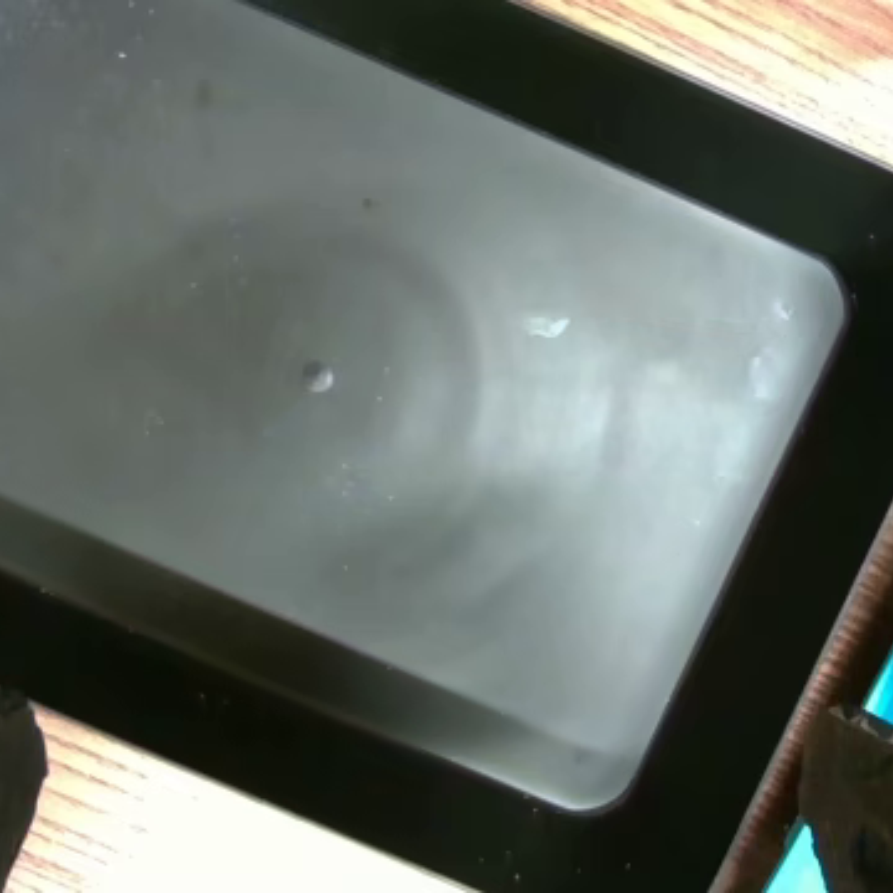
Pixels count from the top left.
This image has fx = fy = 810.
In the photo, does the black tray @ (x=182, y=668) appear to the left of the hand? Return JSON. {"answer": true}
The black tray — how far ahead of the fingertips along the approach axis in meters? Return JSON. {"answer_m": 0.10}
